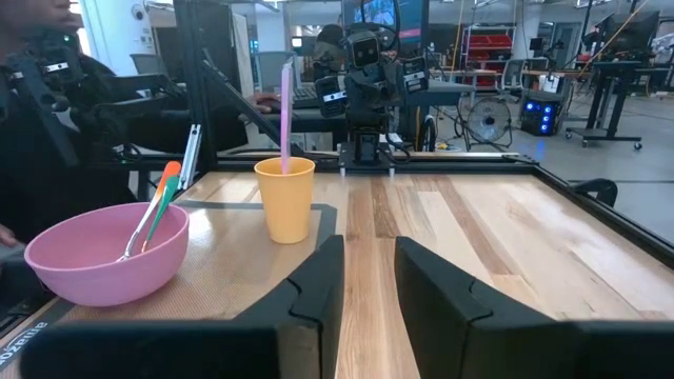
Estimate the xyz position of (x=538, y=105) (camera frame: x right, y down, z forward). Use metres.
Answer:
(2.677, -1.143, 4.538)

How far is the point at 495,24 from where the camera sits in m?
4.591

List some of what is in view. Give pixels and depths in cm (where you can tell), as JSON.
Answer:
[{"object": "bowl", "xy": [105, 253], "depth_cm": 40.9}, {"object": "cup", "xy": [284, 198], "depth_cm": 44.7}, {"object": "person", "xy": [30, 160]}]

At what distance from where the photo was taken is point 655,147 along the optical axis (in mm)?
3977

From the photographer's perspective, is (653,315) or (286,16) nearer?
(653,315)

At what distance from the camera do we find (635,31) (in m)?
3.508

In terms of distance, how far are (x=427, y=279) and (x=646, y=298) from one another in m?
0.437

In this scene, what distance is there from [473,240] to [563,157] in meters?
3.990

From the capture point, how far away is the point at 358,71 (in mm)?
553

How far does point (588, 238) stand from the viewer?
1.587 ft

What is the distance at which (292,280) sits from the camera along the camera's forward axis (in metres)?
0.073

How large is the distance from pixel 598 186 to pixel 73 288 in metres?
0.769

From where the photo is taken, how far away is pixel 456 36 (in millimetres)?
4582

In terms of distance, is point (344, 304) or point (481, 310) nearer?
point (481, 310)

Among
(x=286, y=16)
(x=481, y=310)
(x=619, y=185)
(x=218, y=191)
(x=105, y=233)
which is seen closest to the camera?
(x=481, y=310)

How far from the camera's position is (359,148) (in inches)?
29.78

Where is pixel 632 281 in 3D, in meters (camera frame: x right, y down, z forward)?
(0.340, 0.105, 0.391)

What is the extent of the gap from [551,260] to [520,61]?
5158 mm
